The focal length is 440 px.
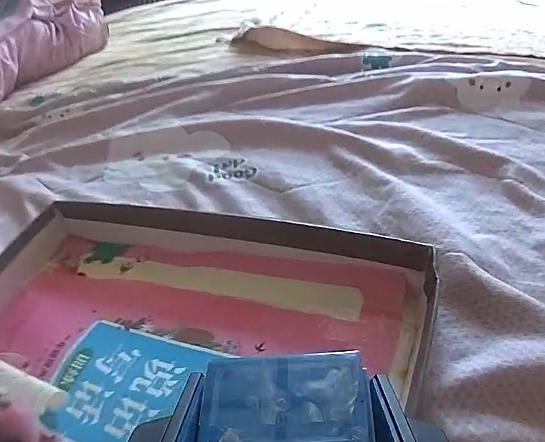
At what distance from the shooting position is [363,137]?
1.254 ft

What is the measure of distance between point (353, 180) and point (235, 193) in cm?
9.5

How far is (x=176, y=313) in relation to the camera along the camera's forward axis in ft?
0.877

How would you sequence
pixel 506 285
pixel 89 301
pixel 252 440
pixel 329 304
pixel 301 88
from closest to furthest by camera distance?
pixel 252 440
pixel 506 285
pixel 329 304
pixel 89 301
pixel 301 88

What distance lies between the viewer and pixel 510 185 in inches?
12.20

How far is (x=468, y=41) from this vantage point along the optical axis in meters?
0.646

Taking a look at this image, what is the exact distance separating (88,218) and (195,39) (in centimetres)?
68.7

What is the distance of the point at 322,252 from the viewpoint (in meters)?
0.263

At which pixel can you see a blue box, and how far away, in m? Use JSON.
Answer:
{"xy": [285, 417], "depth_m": 0.094}

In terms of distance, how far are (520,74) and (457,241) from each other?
1.042 ft

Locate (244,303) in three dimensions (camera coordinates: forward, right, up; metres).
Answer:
(0.266, -0.017, -0.050)

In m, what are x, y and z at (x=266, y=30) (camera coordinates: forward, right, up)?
(0.727, -0.013, 0.337)

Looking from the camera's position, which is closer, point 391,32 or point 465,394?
point 465,394

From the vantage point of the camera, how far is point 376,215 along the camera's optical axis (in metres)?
0.310

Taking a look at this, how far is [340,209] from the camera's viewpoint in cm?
32.0

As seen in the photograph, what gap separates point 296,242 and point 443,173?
0.503 ft

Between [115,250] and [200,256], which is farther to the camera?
[115,250]

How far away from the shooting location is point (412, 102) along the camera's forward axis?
444 millimetres
